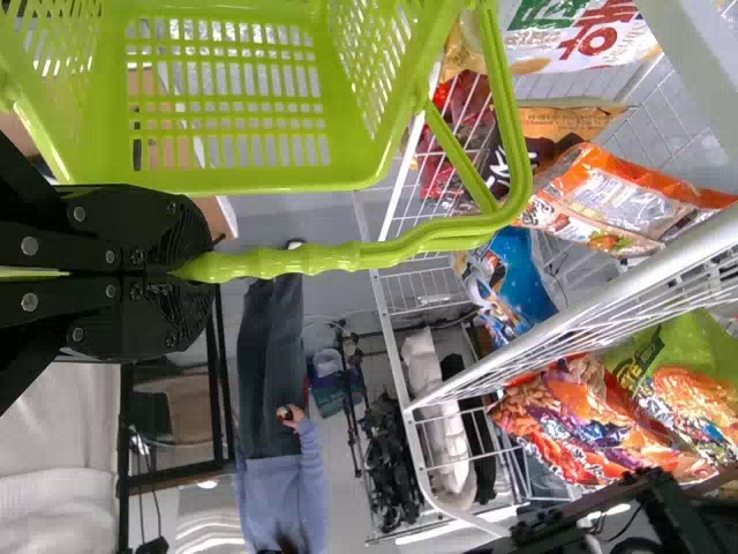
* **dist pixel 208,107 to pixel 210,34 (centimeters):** 7.1
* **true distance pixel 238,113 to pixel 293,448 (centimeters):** 150.4
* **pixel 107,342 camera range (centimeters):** 12.6
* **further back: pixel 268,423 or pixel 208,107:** pixel 268,423
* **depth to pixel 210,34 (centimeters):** 37.3
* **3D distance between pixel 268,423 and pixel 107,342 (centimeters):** 164.3
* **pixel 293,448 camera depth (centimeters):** 164.3
